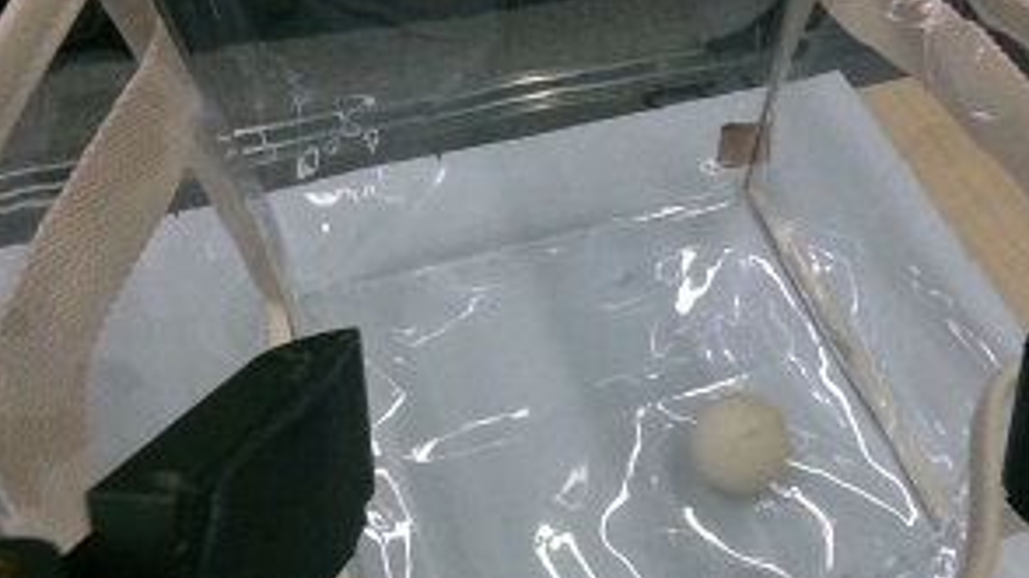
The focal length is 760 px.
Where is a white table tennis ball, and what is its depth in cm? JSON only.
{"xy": [743, 446], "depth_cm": 32.5}
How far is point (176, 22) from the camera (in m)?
0.200
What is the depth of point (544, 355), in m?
0.345
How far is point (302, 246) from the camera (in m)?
0.361
